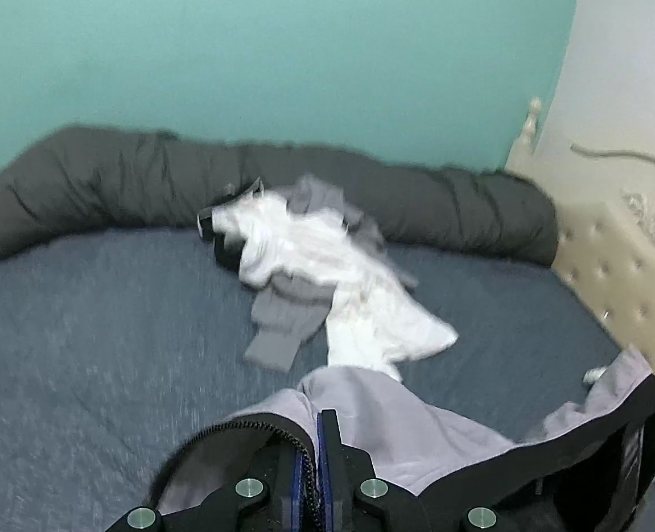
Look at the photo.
Seen from the camera, the surface at (54, 401) lies at a depth of 365 mm.
Between the surface at (565, 94) and the surface at (284, 170), the one closer to the camera is the surface at (284, 170).
Measured from the camera, the surface at (428, 247) is 1000 mm away.
Looking through the camera, the surface at (302, 48) is about 923 mm away.
The vector from the surface at (565, 94) to the surface at (254, 189) has a length of 1286 mm.
The surface at (54, 401) and the surface at (302, 48) are 1073 mm apart.
The distance between the lens and the surface at (254, 189) is 780 mm.
From the viewpoint of this photo, the surface at (483, 86) is 1093 mm away.
